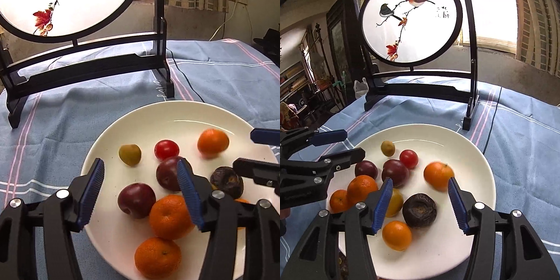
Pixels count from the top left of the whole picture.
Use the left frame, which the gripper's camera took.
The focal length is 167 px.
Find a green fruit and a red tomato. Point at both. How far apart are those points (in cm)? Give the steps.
Green fruit: at (130, 153), depth ~ 19.7 cm
Red tomato: at (166, 149), depth ~ 19.8 cm
Offset across the image ~ 4.3 cm
Depth offset = 19.8 - 19.7 = 0.1 cm
Distance = sqrt(offset across the image**2 + depth offset**2) = sqrt(4.3**2 + 0.1**2) = 4.3 cm
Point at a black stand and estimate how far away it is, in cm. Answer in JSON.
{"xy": [88, 70], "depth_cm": 32.1}
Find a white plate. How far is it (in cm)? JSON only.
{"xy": [143, 119], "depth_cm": 24.4}
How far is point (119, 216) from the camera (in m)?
0.164
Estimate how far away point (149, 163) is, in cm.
21.4
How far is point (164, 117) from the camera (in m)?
0.250
